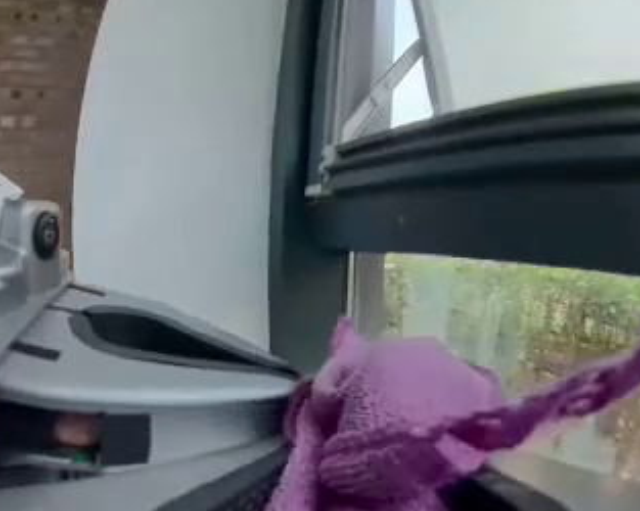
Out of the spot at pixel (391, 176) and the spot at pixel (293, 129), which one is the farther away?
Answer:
spot at pixel (293, 129)
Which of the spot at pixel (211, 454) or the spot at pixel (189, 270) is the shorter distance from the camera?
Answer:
spot at pixel (211, 454)
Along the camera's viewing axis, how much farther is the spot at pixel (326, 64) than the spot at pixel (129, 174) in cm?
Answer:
6.0
